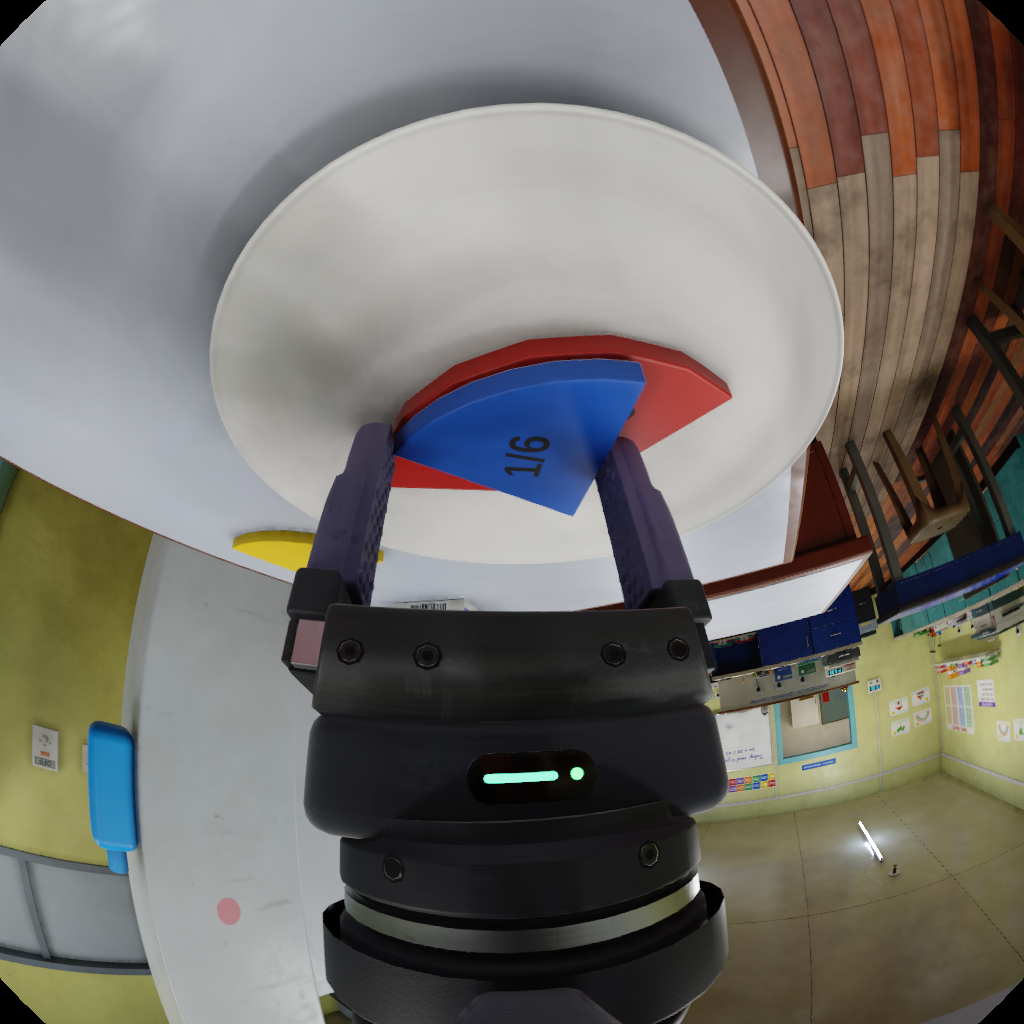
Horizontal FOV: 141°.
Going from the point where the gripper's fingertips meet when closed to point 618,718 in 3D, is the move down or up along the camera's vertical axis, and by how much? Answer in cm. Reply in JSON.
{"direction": "down", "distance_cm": 5.3}

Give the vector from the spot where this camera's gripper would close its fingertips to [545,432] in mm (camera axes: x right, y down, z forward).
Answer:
(13, -2, -16)

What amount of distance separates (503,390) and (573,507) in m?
0.07

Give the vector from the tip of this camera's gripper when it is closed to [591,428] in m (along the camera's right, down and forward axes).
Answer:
(0.026, -0.003, -0.018)

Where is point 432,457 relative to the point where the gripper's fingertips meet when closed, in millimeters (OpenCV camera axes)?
(-19, 4, -7)

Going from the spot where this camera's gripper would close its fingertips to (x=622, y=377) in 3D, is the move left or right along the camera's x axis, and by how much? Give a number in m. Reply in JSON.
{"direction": "right", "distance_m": 0.031}

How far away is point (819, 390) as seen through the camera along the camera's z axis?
0.327 ft

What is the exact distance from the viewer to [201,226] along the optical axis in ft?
0.21

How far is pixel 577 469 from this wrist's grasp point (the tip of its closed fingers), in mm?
26

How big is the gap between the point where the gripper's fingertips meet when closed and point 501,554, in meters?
0.09

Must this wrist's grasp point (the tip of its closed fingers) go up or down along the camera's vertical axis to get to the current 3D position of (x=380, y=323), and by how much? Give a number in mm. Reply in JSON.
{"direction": "up", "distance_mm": 28}

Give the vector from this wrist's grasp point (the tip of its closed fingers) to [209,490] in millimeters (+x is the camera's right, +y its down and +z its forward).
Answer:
(-154, 9, 50)

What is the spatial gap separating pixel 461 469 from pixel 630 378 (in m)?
0.06

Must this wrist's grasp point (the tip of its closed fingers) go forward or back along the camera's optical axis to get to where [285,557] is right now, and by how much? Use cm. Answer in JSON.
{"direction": "forward", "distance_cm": 11.4}

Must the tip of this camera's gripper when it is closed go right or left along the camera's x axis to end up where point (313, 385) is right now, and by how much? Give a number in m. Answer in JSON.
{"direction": "left", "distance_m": 0.055}

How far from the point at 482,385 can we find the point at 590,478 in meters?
0.05

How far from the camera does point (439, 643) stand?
0.07 m

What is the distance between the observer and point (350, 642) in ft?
0.21

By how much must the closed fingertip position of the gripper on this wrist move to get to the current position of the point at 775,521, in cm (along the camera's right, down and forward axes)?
(17.2, 2.6, 10.2)

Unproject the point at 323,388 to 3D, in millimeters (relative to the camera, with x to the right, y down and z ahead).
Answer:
(-57, -37, 113)
